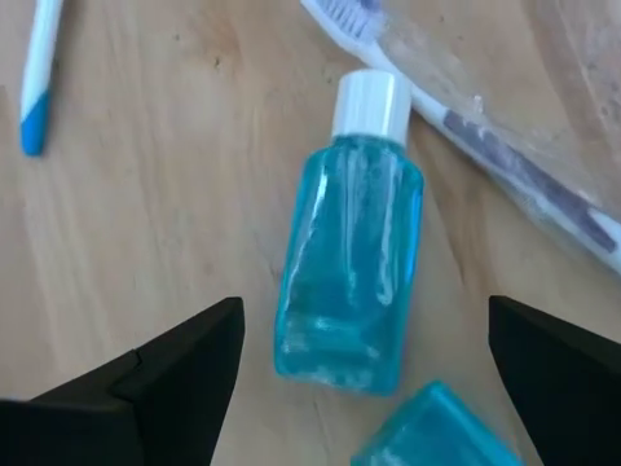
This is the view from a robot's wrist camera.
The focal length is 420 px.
Prompt: In this image, which is closer: pixel <509, 315> or pixel <316, 434>?
a) pixel <316, 434>
b) pixel <509, 315>
Response: b

Prompt: Distance of pixel <509, 315> relative to pixel <373, 163>?
a) 3.1 cm
b) 5.2 cm
c) 1.9 cm
d) 1.1 cm
Response: b

Prompt: how far behind pixel <342, 227>, depth-wise, is pixel <119, 311>?
a) 1.1 cm
b) 2.8 cm
c) 4.5 cm
d) 1.8 cm
Response: b

Prompt: What's the distance from my viewpoint to pixel <373, 163>?
a) 7.8 cm
b) 11.5 cm
c) 5.2 cm
Response: b

Prompt: Range to pixel <456, 194>?
a) 35.7 cm
b) 21.5 cm
c) 12.9 cm
d) 7.8 cm
Response: c

Prompt: How far from the camera would you say pixel <242, 445> is?
a) 3.6 cm
b) 1.9 cm
c) 13.0 cm
d) 6.8 cm
Response: c

